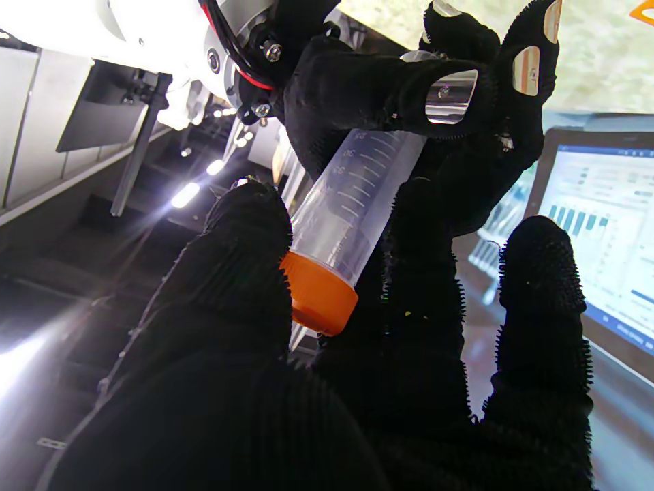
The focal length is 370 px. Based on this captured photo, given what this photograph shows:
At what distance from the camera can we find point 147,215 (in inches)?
190.41

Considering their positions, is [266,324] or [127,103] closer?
[266,324]

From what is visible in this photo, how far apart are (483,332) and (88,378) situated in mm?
3443

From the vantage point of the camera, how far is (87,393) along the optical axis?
302.2 centimetres

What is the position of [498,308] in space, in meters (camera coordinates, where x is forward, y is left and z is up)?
(0.778, -0.363, -0.133)

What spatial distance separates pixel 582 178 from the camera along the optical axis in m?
0.71

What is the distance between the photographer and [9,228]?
341.1 cm

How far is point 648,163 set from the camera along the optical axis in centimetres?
59.8

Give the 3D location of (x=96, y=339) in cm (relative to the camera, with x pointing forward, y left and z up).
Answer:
(348.4, 214.1, -87.6)

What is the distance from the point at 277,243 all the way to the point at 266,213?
1.0 centimetres

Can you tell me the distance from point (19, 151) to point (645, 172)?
4.16 m

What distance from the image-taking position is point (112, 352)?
346.9 centimetres

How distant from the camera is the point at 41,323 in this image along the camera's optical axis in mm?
3315

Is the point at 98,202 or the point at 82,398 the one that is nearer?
the point at 82,398

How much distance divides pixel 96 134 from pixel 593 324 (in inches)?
49.48

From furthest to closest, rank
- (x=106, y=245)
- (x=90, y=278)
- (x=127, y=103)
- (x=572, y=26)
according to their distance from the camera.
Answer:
(x=106, y=245) > (x=90, y=278) > (x=127, y=103) > (x=572, y=26)

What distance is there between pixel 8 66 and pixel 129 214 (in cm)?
228.9

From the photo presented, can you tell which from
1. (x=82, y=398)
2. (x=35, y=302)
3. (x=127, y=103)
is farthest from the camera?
(x=35, y=302)

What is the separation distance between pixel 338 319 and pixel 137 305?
14.841ft

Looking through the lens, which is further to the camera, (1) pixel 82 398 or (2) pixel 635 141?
(1) pixel 82 398

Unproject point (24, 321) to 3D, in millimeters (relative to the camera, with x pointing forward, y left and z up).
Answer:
(3264, 2629, -662)

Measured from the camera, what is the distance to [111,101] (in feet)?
3.37

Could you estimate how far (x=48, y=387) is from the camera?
2.88 meters
